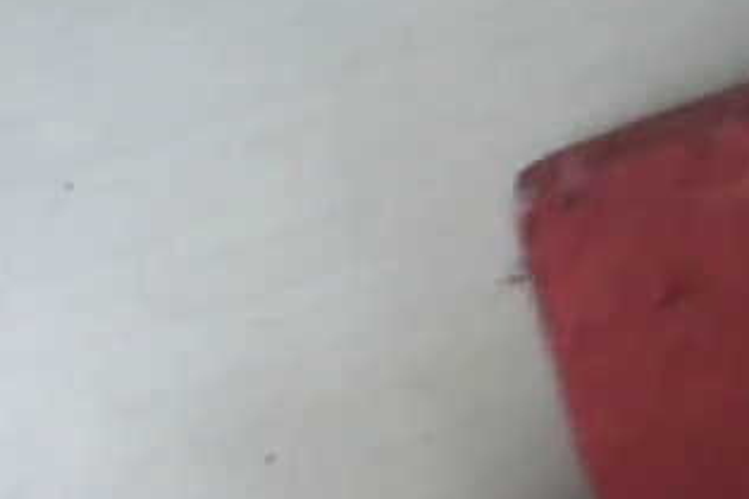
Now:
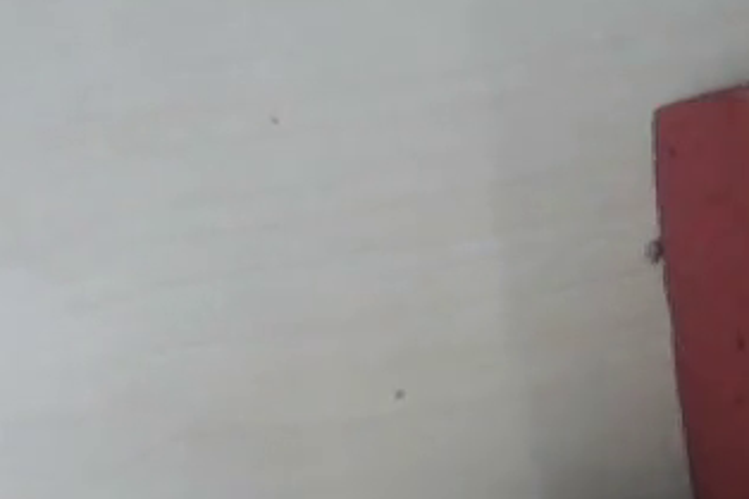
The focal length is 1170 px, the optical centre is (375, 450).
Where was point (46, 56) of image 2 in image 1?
out of view
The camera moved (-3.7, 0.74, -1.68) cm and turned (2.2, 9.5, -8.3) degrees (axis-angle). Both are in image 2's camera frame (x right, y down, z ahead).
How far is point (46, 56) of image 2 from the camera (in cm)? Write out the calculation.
In image 1: out of view, so can't triangulate
Depth by eye ≈ 14.2 cm
